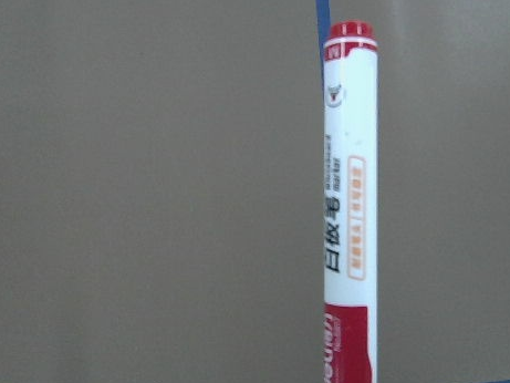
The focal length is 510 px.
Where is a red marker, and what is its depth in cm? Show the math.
Pixel: (351, 48)
Edge pixels: (324, 231), (376, 231)
Span in pixels = 376 - 324 = 52 px
Physical span: about 1.3 cm
Distance = focal length * physical span / span in pixels = 510 * 1.3 / 52 = 12.8 cm
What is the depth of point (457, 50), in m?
0.400
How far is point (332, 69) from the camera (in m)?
0.135
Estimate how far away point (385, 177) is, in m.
0.391
